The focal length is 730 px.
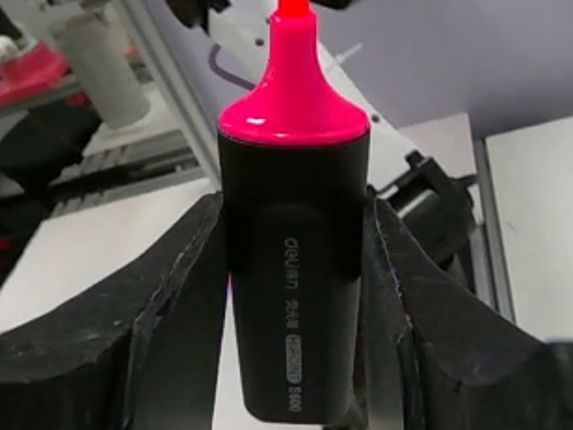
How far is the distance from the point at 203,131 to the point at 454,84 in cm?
29.8

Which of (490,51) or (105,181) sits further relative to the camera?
(105,181)

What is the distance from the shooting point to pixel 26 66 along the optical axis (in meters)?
1.420

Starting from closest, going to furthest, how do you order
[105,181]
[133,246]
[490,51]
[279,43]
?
[279,43] < [490,51] < [133,246] < [105,181]

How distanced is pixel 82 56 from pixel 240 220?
1.050 metres

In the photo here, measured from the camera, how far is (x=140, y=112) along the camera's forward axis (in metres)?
1.182

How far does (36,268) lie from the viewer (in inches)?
37.23

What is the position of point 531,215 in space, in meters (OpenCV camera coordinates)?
(0.230, 0.000, 0.681)

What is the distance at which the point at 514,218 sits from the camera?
2.252ft

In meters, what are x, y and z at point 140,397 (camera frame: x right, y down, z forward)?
(-0.014, 0.017, 0.074)

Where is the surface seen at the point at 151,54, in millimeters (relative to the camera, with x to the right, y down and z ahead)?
(-150, -179, 808)

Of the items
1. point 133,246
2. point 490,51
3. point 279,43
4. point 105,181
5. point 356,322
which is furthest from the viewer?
point 105,181

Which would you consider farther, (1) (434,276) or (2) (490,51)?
(2) (490,51)

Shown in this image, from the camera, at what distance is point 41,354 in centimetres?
7.3

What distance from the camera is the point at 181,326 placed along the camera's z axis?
9.5 centimetres

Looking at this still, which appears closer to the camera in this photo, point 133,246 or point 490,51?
point 490,51

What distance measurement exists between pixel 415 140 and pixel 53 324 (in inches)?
30.29

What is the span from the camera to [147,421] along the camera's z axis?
0.255ft

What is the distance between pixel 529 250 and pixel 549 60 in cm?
24.7

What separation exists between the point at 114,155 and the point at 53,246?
203mm

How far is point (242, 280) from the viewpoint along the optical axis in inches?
5.76

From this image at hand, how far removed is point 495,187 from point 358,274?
24.37 inches

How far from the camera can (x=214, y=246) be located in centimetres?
11.5
